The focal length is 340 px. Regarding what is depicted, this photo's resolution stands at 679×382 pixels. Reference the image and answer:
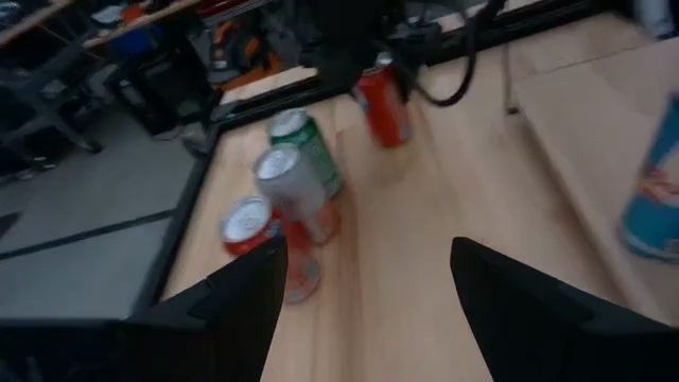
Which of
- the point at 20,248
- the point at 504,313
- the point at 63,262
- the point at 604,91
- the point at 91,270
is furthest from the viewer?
the point at 20,248

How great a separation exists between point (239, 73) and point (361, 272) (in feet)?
6.648

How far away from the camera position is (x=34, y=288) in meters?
2.052

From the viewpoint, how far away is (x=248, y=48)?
7.126 feet

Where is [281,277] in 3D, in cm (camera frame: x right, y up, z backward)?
(-1.7, -2.4, -9.8)

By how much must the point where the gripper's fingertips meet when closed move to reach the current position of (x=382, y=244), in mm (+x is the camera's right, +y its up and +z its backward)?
(37, -40, -291)

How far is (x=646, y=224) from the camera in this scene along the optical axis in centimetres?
23.5

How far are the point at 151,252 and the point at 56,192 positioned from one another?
66.66 inches

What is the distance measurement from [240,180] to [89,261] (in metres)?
2.031

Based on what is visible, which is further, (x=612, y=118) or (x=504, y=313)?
(x=612, y=118)

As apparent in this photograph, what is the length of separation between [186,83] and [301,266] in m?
2.727

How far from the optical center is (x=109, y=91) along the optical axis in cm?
273.3

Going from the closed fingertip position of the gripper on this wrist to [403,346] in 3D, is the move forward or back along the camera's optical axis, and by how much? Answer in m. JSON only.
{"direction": "forward", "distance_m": 0.208}

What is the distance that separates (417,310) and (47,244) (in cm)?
292.4

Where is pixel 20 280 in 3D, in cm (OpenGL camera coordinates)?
(-203.3, -54.7, -215.3)

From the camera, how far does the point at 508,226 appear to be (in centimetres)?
36.2

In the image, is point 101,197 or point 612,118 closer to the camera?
point 612,118

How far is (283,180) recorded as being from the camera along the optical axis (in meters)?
0.352

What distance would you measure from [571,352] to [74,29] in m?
4.118

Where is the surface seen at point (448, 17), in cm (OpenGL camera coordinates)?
(22.3, 37.0, -71.5)

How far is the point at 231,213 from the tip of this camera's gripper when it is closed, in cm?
25.3

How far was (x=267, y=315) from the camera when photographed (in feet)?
0.280

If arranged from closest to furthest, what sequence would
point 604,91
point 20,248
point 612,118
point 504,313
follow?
1. point 504,313
2. point 612,118
3. point 604,91
4. point 20,248

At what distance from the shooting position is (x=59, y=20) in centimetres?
296.7

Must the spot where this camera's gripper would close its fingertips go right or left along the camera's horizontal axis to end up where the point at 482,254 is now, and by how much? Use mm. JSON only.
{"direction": "right", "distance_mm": 27}

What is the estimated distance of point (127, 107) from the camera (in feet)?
9.163

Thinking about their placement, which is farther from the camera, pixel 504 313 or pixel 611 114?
pixel 611 114
